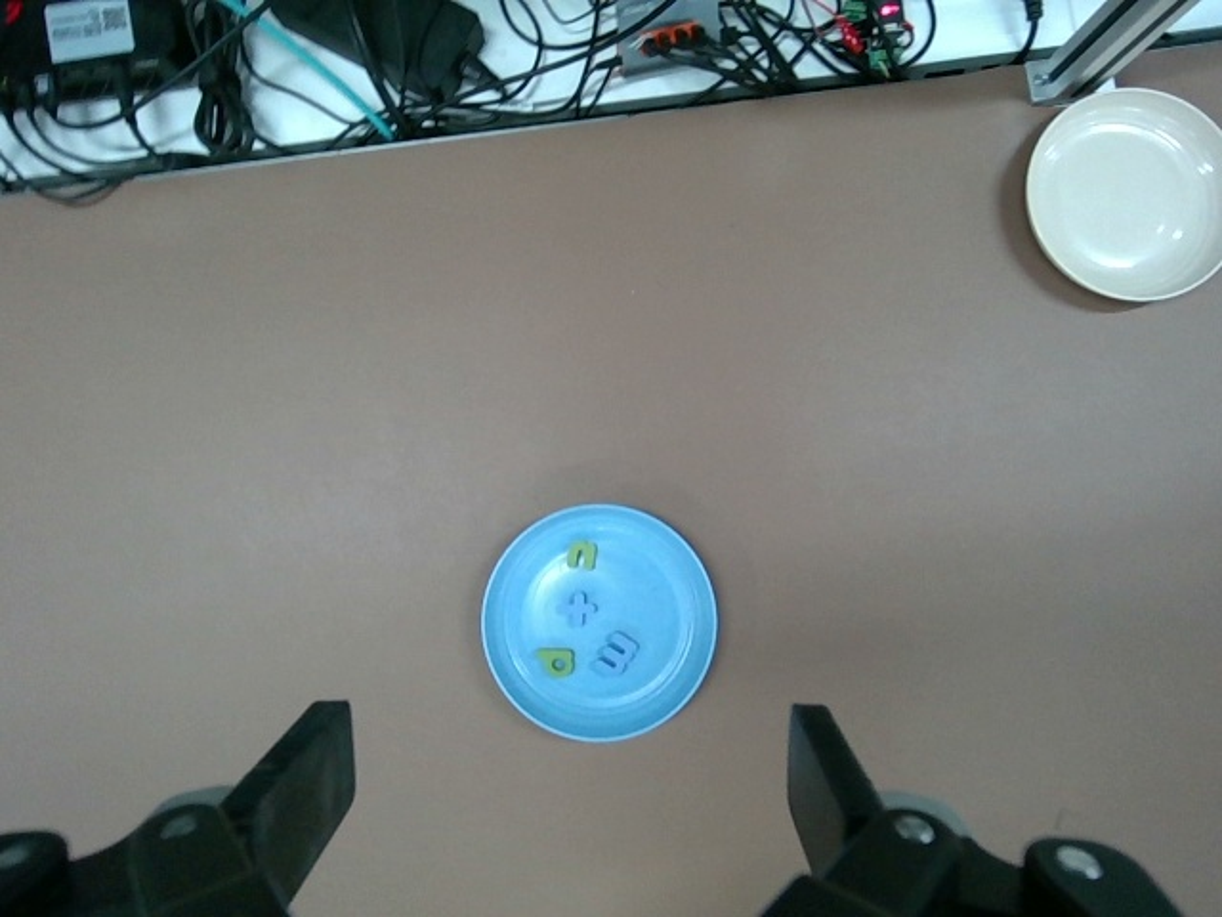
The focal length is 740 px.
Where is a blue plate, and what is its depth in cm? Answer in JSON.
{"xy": [600, 606], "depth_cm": 64.6}
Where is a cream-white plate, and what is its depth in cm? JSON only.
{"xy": [1127, 167], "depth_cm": 69.1}
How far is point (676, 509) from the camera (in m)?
0.660
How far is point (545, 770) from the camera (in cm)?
64.0
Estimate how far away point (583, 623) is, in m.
0.644
